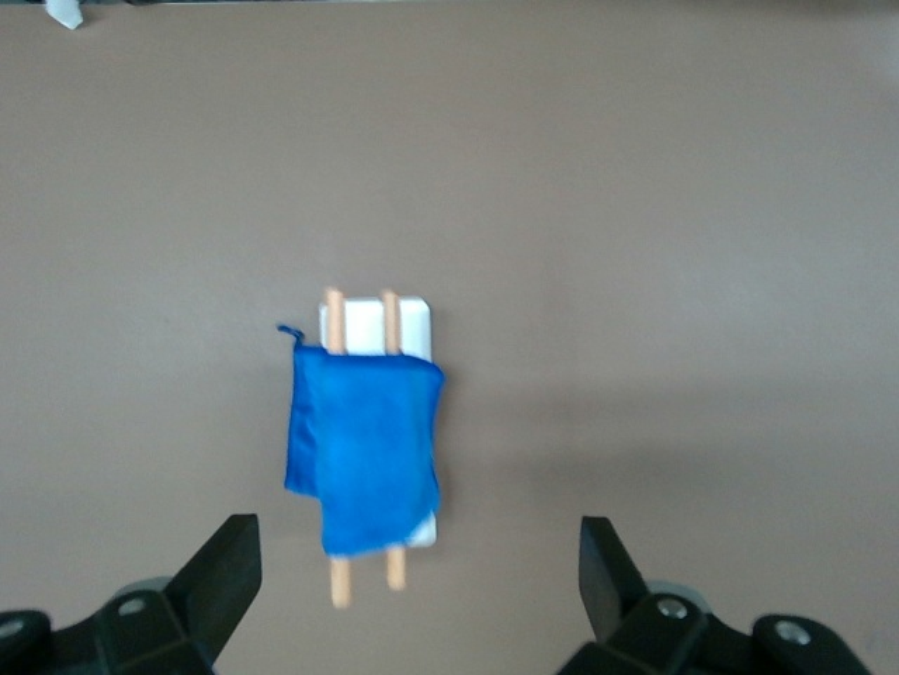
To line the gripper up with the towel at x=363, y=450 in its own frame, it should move 61mm to the left and 45mm down.
